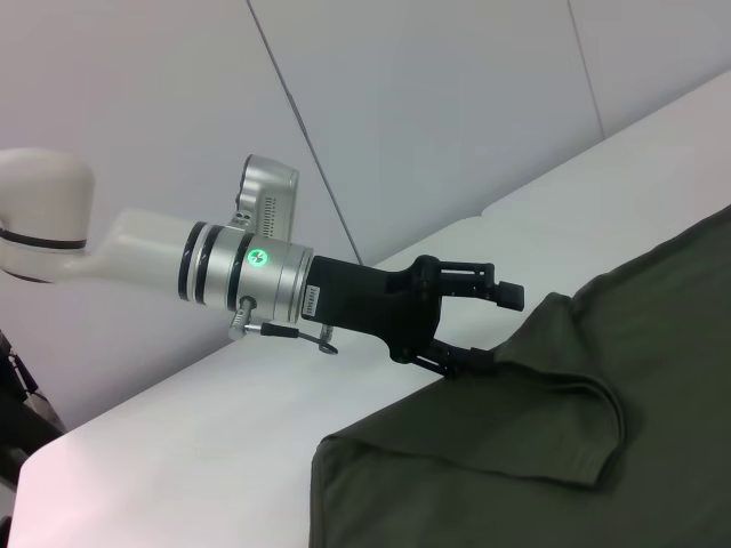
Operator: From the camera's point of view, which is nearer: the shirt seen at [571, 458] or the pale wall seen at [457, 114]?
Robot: The closer one is the shirt.
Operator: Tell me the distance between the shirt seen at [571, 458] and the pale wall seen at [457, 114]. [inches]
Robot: That's roughly 22.6 in.
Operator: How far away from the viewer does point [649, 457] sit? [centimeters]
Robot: About 39.1 cm from the camera.
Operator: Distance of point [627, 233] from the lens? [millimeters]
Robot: Roughly 666 mm.
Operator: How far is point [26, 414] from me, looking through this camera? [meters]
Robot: It's 2.149 m away.
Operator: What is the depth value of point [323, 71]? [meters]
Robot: Roughly 0.815 m.
